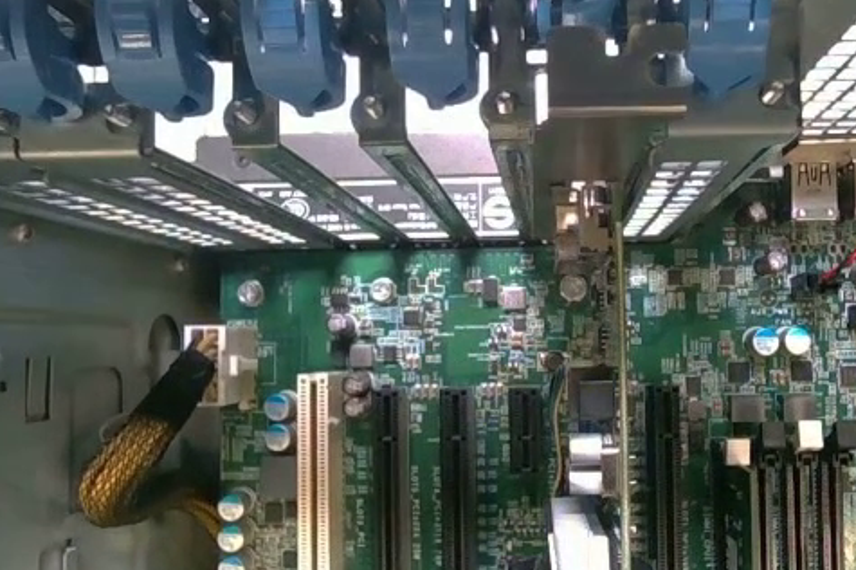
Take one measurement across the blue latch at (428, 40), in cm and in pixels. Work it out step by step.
Real size ≈ 1.1 cm
Opposite edges: (389, 45), (470, 36)
Size in the image = √((470 − 389)² + (45 − 36)²) = 81 px
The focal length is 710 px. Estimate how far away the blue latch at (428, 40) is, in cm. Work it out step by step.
Depth = focal length × real size ÷ size in the image = 710 × 1.1 ÷ 81 = 9.6 cm
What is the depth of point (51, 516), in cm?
15.9
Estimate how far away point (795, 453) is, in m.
0.202
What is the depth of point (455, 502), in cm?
21.5
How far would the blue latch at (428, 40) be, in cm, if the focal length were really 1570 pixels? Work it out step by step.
Depth = focal length × real size ÷ size in the image = 1570 × 1.1 ÷ 81 = 21.3 cm
